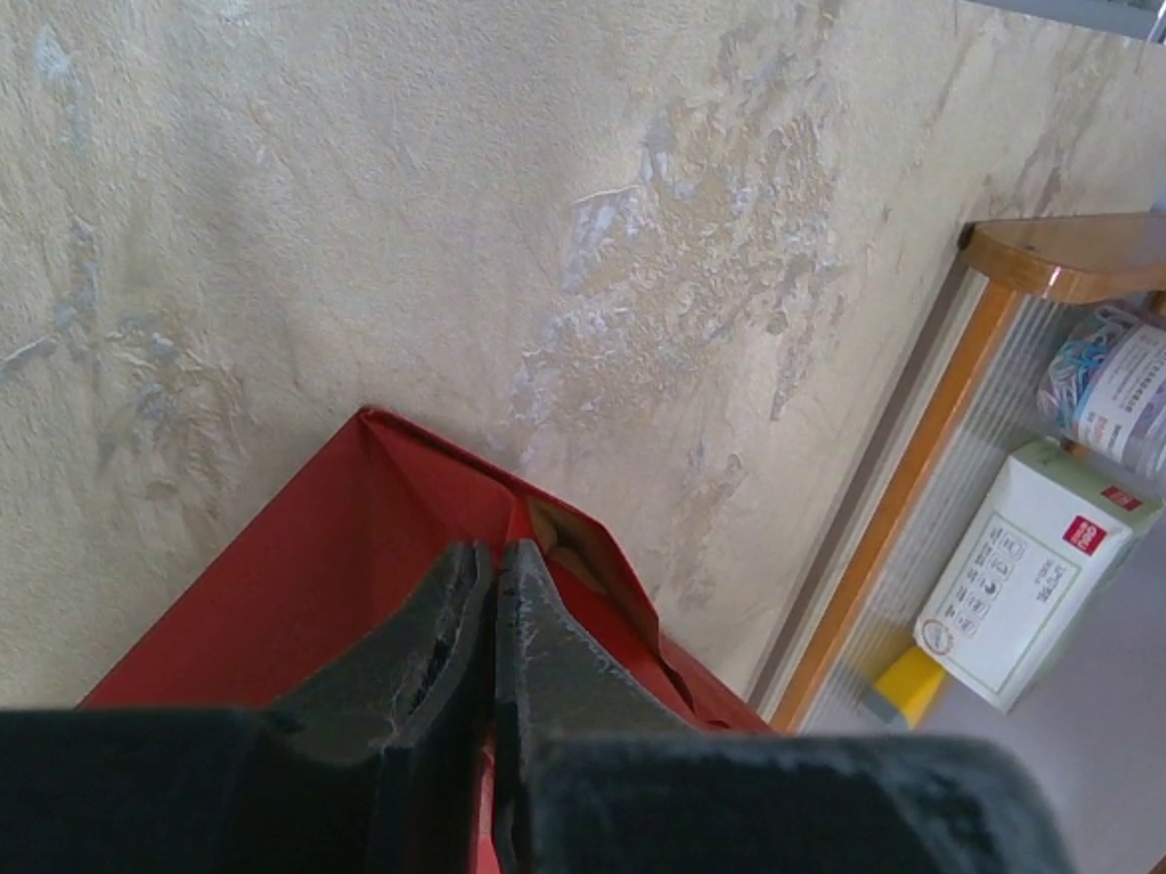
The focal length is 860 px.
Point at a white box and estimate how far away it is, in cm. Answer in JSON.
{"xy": [1057, 526], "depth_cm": 35.5}
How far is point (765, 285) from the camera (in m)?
0.23
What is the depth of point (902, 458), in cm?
30.8
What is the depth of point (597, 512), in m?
0.24
